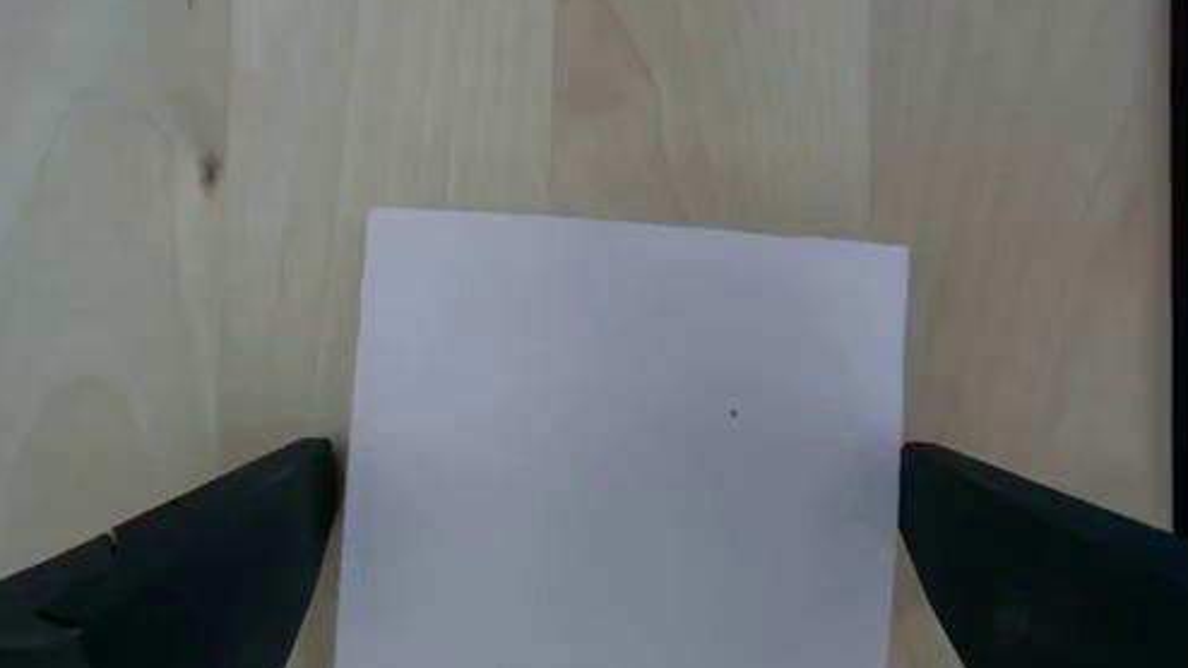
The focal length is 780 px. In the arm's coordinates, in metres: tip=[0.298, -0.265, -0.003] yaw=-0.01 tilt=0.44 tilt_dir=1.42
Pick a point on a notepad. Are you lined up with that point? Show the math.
Notepad: at (624, 479)
Where the gripper would land: (610, 489)
Gap right in the image: about 0.000 m
Gap up in the image: about 0.003 m
Image right, in the arm's axes = (cos(yaw), sin(yaw)) = (cos(-0.01), sin(-0.01)) = (1.000, -0.010)
Image up, in the arm's axes = (-sin(yaw), cos(yaw)) = (0.010, 1.000)
Move = gap right * image right + gap up * image up = 0.000 * (1.000, -0.010) + 0.003 * (0.010, 1.000) = (0.000, 0.003) m
Goal = tip + move = (0.298, -0.265) + (0.000, 0.003) = (0.298, -0.262) m
Length of the move = sqrt(0.000^2 + 0.003^2) = 0.003 m
Lined up (within 0.02 m)? 0.003 < 0.02, so yes
